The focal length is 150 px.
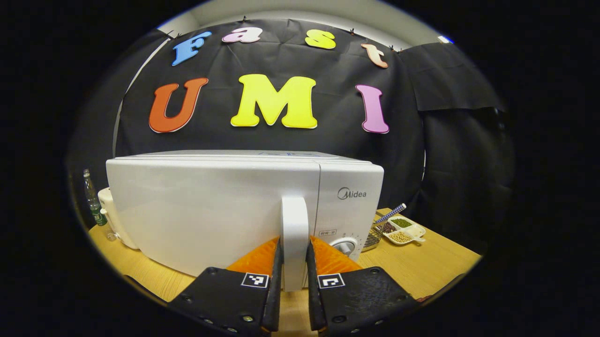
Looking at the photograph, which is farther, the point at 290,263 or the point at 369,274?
the point at 290,263

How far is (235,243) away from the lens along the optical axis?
0.390 feet

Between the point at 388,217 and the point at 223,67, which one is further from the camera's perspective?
the point at 223,67

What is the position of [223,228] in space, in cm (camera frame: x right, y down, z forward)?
(-6.8, 6.0, 11.5)

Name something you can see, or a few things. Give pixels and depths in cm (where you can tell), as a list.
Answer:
- wire basket (372,237)
- white microwave (211,206): 11.1 cm
- white toaster-like appliance (123,221)
- table (422,266)
- plastic bottle (93,206)

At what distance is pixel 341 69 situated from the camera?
0.570 m

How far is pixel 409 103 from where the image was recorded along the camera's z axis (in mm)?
628

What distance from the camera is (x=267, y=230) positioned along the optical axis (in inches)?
4.84

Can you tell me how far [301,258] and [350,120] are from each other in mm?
616

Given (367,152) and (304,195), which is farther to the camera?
(367,152)

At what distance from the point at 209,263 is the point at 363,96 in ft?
2.674

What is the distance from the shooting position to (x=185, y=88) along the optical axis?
1.376 feet

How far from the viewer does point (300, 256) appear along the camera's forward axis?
114mm

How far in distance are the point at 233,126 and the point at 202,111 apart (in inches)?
6.56

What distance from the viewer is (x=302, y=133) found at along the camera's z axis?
0.556 m

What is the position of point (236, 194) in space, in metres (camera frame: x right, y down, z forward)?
(-0.050, 0.022, 0.113)

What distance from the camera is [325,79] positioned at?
560 mm

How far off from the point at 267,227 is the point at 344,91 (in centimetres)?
69.2
